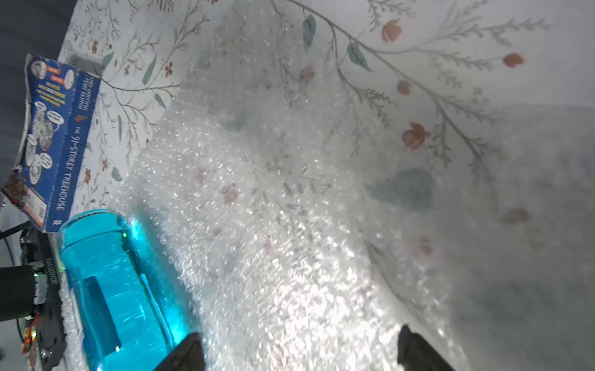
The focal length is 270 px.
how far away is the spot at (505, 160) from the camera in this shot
11.1 centimetres, roughly.
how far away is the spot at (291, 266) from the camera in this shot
16.5 centimetres, roughly.
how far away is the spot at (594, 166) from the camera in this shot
9.6 centimetres, roughly.
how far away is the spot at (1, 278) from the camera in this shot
33.9 centimetres, roughly.
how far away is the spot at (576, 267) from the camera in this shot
9.5 centimetres, roughly.
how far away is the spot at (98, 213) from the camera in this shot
24.8 centimetres, roughly.
